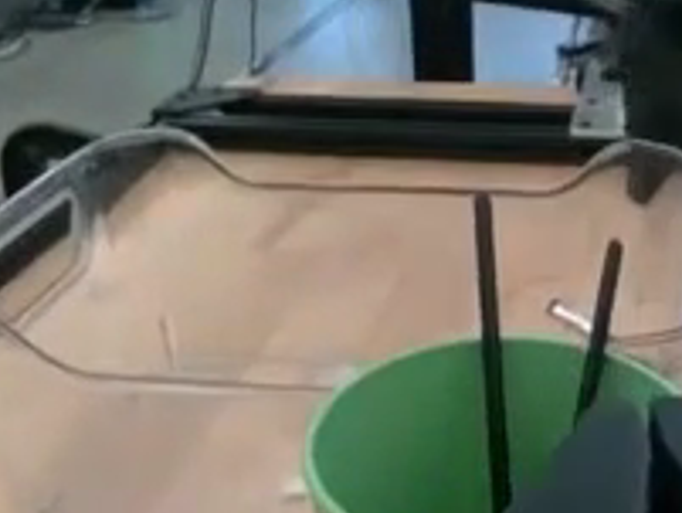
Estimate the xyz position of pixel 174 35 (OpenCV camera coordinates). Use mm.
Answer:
(-640, -884, 4562)

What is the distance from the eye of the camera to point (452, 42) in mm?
1206

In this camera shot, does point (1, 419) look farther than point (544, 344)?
Yes

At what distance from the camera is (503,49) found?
121.3 cm

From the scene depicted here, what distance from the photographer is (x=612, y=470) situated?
0.085 metres

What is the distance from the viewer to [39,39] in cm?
461.0

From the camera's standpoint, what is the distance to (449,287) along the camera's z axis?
57.5 centimetres

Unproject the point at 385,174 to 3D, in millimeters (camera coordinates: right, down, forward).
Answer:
(31, -53, 727)

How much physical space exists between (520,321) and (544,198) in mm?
155

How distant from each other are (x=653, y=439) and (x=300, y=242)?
55.0cm

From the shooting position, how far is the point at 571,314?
0.526 m

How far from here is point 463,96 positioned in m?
0.844

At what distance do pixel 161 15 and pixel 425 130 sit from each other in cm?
431.9

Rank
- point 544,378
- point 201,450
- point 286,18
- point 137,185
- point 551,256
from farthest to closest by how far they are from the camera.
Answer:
1. point 286,18
2. point 137,185
3. point 551,256
4. point 201,450
5. point 544,378

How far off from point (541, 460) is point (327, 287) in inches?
12.89

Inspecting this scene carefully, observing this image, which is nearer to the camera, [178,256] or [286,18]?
[178,256]

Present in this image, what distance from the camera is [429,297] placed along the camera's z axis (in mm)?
569

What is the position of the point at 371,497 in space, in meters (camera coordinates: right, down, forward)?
(0.008, 0.055, 0.256)

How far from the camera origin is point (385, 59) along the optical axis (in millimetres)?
3471

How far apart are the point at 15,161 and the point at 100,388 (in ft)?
1.387

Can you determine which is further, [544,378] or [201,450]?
[201,450]

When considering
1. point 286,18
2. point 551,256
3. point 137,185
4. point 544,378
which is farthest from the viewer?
point 286,18

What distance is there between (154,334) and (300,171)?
0.720 feet
